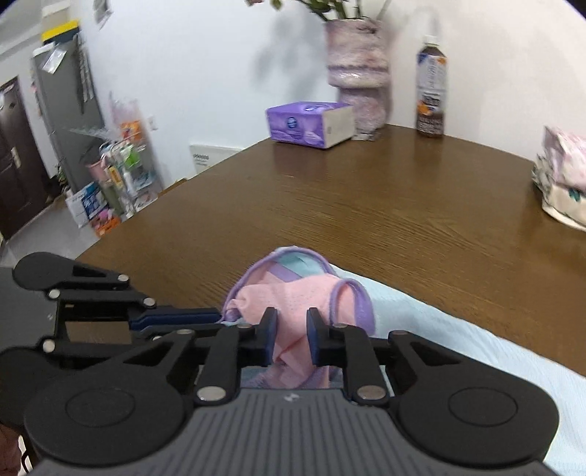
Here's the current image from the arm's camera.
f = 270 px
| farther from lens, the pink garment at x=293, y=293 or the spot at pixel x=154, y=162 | the spot at pixel x=154, y=162 |
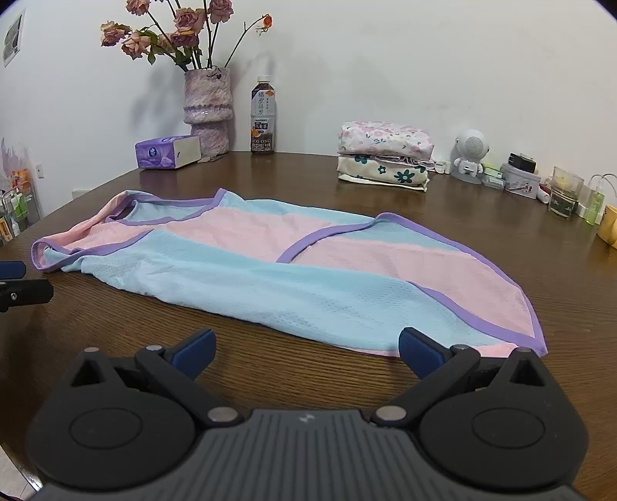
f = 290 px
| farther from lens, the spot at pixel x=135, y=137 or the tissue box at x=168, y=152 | the spot at pixel x=135, y=137 |
